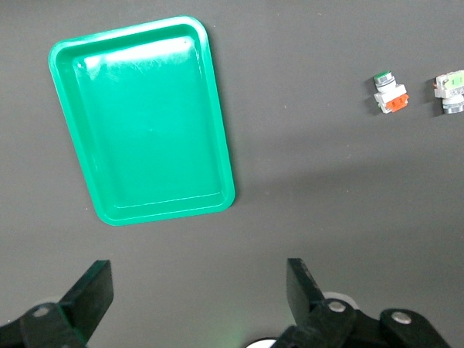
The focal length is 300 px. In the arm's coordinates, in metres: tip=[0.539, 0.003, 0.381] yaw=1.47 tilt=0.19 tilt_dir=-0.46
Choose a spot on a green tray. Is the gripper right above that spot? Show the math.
Green tray: at (137, 88)
Going straight down, the gripper lands at: (227, 146)
Gap right in the picture ≈ -0.156 m
Gap up in the picture ≈ 0.100 m
Picture right, in the arm's axes = (cos(yaw), sin(yaw)) = (cos(1.47), sin(1.47)) = (0.101, 0.995)
Picture up, in the arm's axes = (-sin(yaw), cos(yaw)) = (-0.995, 0.101)
Move = gap right * picture right + gap up * picture up = -0.156 * (0.101, 0.995) + 0.100 * (-0.995, 0.101) = (-0.115, -0.145) m
New position = tip + move = (0.539, 0.003) + (-0.115, -0.145) = (0.424, -0.142) m
Distance to move = sqrt((-0.115)^2 + (-0.145)^2) = 0.185 m
Lined up (within 0.02 m)? 0.185 >= 0.02, so no
